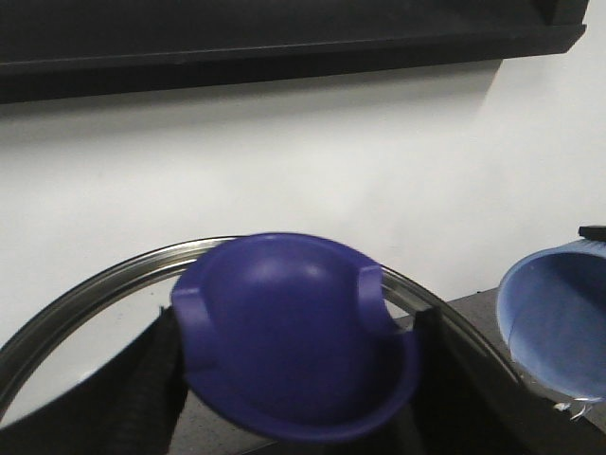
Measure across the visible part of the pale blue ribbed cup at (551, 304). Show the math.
Actual size ~ 7.3 cm
Edges: (551, 248), (551, 388)
Size in the image = 388 - 248 = 140 px
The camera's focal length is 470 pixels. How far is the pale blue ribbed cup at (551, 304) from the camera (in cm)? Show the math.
Depth = focal length * actual size / size in the image = 470 * 7.3 / 140 = 24.5 cm
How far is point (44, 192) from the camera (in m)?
0.337
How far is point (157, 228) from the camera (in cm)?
38.3
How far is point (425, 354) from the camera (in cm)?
10.2
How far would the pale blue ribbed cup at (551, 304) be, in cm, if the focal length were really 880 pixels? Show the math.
Depth = focal length * actual size / size in the image = 880 * 7.3 / 140 = 45.9 cm
